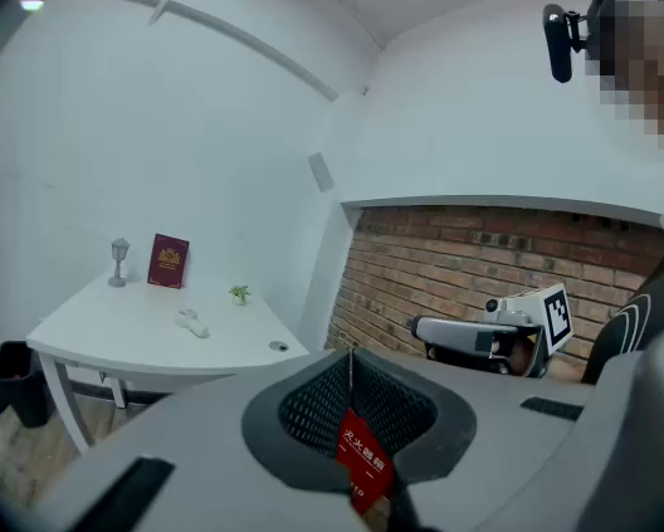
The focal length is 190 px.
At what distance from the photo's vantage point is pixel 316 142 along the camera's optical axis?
1.042m

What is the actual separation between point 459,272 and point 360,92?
1.309m

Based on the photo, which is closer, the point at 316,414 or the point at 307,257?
the point at 316,414

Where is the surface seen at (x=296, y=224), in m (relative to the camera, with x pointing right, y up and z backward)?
(-0.214, 0.245, -1.103)

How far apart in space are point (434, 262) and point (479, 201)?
303mm

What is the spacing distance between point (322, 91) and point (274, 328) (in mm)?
1426

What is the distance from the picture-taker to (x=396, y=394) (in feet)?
0.214

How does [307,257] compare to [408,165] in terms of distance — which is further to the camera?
[307,257]

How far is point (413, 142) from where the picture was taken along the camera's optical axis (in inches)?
29.14

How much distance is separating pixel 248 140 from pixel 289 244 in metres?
0.618

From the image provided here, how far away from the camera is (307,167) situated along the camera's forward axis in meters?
1.063

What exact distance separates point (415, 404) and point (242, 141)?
3.729ft

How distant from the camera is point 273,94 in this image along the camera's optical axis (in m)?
0.826

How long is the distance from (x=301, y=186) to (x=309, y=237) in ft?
1.005

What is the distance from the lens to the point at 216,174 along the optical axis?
796 mm

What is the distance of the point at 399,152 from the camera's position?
0.794 m

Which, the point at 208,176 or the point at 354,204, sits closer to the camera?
the point at 208,176

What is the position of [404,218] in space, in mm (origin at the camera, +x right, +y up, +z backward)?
(362, 240, -891)

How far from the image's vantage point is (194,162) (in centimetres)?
72.0

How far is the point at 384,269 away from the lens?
93.6 centimetres

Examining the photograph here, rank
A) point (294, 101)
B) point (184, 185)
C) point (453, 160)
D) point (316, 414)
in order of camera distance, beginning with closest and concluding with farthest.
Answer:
point (316, 414) < point (453, 160) < point (184, 185) < point (294, 101)

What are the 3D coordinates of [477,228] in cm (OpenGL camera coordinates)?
(56.5, 14.4, -61.2)

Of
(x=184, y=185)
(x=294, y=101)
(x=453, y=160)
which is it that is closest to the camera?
(x=453, y=160)
